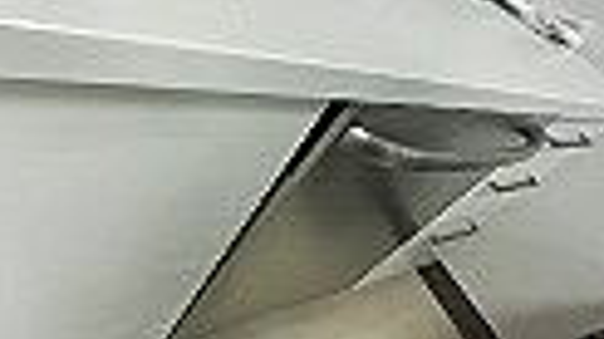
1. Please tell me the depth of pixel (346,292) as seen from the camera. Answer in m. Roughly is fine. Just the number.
1.5
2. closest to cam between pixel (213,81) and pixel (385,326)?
pixel (213,81)
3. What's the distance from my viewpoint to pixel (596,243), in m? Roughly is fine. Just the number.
1.3
